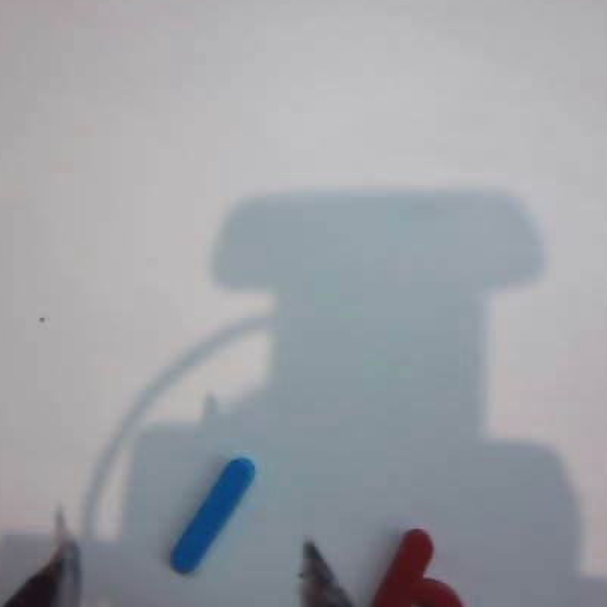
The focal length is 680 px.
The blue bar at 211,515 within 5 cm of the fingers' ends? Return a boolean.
False

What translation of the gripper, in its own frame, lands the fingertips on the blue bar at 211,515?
Left by 0.2 cm, down by 5.8 cm and forward by 5.7 cm

